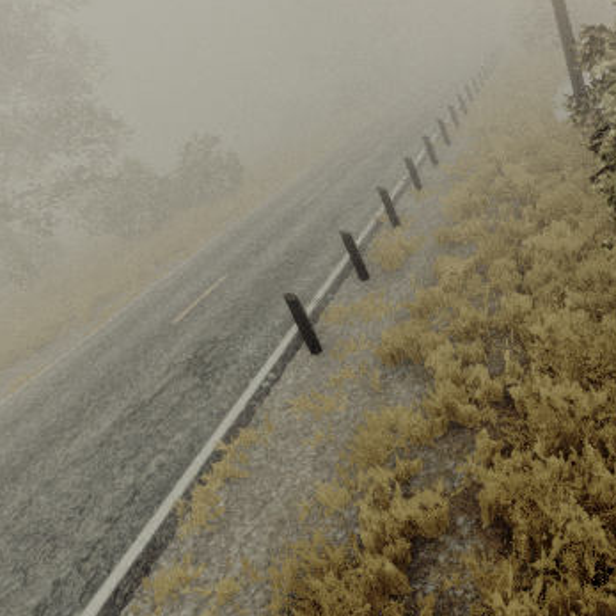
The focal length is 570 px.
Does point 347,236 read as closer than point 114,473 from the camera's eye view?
No

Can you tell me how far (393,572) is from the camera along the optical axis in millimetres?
4605

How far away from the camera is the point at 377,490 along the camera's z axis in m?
5.50

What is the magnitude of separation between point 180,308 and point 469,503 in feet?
31.4

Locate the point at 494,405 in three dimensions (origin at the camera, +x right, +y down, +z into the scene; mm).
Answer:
(2008, 997, 6148)

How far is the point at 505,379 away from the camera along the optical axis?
618 cm

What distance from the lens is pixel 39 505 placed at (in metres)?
8.12

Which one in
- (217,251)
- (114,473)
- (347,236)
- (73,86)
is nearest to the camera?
(114,473)

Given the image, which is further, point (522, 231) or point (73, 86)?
point (73, 86)

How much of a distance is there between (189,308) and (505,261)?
7.47 metres

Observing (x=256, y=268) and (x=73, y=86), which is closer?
(x=256, y=268)

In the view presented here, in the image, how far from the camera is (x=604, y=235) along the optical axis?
322 inches

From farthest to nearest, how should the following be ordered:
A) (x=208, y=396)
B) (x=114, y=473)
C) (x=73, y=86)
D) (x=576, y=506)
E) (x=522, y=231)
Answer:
(x=73, y=86)
(x=522, y=231)
(x=208, y=396)
(x=114, y=473)
(x=576, y=506)

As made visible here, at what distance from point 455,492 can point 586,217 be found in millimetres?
5490

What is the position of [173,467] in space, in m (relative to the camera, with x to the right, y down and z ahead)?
(-1.59, 1.85, 7.60)

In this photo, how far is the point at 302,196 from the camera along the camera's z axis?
2004 cm

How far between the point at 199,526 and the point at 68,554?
150 centimetres

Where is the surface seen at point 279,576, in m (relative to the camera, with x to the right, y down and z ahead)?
(-0.17, 1.92, 4.67)

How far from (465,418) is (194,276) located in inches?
442

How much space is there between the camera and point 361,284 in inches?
423

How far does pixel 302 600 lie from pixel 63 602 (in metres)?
2.87

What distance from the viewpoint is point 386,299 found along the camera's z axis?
967 cm

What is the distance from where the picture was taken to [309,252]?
13.3 metres
